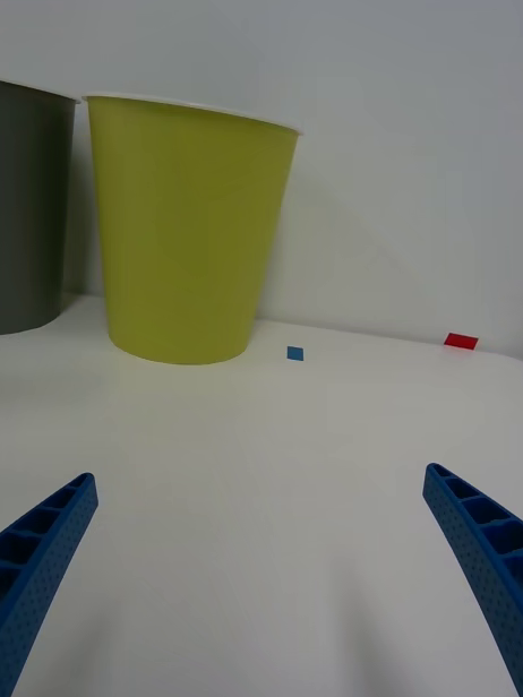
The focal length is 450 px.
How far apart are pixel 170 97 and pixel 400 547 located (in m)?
0.498

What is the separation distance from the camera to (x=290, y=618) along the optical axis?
0.210 meters

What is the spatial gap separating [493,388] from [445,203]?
0.760 ft

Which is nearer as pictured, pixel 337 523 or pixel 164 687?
pixel 164 687

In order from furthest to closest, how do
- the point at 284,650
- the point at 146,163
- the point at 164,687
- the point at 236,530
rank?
the point at 146,163 → the point at 236,530 → the point at 284,650 → the point at 164,687

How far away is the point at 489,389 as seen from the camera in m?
0.501

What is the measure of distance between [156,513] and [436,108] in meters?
0.511

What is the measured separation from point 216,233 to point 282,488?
0.222 meters

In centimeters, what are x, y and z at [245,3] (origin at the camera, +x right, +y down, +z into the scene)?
(-1.7, -35.8, 46.0)

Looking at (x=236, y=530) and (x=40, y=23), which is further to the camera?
(x=40, y=23)

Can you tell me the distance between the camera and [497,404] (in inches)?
18.45

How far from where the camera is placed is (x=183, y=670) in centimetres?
18.2

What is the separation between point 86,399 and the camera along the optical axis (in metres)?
0.358

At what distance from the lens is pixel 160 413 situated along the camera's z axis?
35.7 centimetres

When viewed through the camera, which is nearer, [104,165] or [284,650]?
[284,650]

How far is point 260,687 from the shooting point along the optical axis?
0.591 ft

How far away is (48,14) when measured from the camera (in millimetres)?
467

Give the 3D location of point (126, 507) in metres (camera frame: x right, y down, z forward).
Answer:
(-0.080, 0.094, 0.260)

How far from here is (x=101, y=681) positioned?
6.82 inches

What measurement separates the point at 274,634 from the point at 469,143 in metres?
0.541

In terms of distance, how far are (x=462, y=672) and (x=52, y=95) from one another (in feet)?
1.634

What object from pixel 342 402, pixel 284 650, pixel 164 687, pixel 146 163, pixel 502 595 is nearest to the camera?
pixel 502 595

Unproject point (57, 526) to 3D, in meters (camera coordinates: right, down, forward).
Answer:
(-0.055, 0.048, 0.119)
